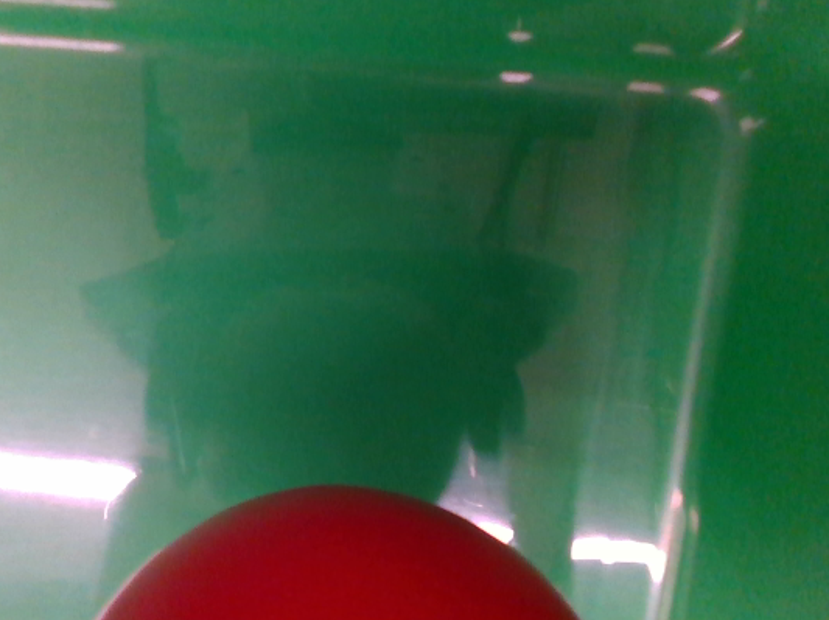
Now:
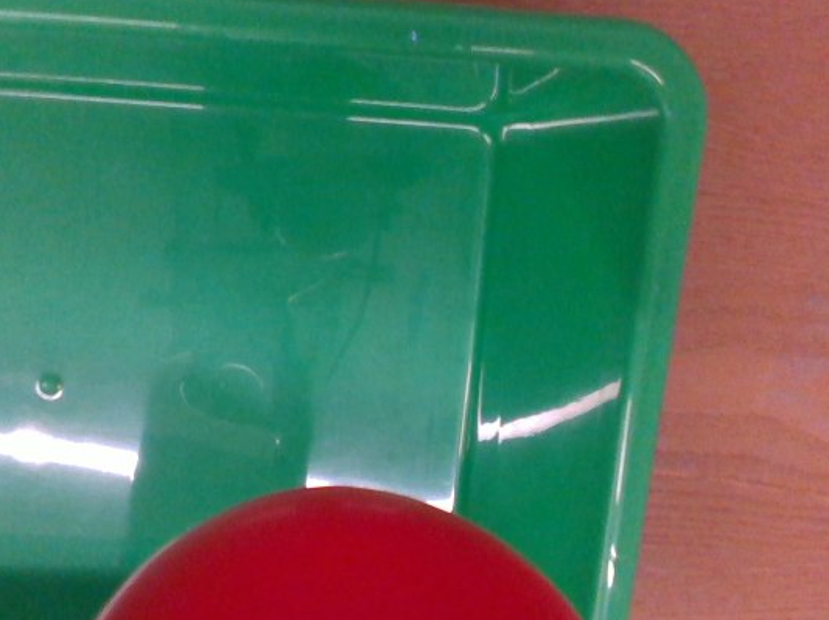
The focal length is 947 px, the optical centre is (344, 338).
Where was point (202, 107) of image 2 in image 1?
[105, 48]
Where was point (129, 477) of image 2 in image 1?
out of view
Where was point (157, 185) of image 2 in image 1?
[12, 219]
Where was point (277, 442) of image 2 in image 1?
out of view
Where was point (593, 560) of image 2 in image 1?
out of view
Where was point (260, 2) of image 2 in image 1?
out of view
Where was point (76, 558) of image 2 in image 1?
out of view
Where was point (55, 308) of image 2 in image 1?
out of view
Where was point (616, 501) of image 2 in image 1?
out of view
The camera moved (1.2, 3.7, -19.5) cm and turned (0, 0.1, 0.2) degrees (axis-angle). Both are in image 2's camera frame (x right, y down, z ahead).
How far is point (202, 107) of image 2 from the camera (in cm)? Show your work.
In image 1: (105, 48)
Lens distortion: small
Without the rotation = (105, 48) rotated by (0, -0.1, -0.2) degrees = (102, 49)
Parallax in x = 102 - 202 = -100 px
Pixels from centre = 102 - 344 = -242 px
Depth = (focal length · move right - pixels from centre · move ahead) / parallax = (947 · 1.2 - (-242) · (-19.5)) / (-100) = (1136.4 - 4719) / (-100) = -3582.6 / (-100) = 35.8 cm
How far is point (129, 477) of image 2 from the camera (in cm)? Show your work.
In image 1: out of view, so can't triangulate
Depth ≈ 39.9 cm
